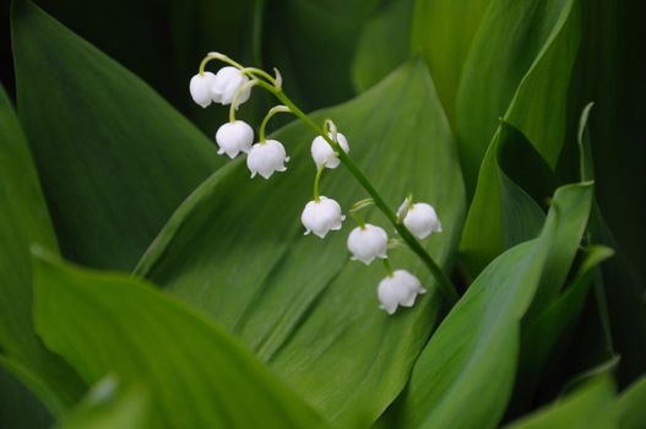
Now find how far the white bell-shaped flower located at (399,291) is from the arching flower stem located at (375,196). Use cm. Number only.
2.4

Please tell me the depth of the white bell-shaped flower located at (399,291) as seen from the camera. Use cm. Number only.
28.5

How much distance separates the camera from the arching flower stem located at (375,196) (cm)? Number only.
27.0

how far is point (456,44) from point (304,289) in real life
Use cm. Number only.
7.4

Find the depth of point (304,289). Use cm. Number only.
29.6

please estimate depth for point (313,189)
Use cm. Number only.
30.8

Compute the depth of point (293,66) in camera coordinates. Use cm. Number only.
35.5

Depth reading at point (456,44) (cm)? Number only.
33.5

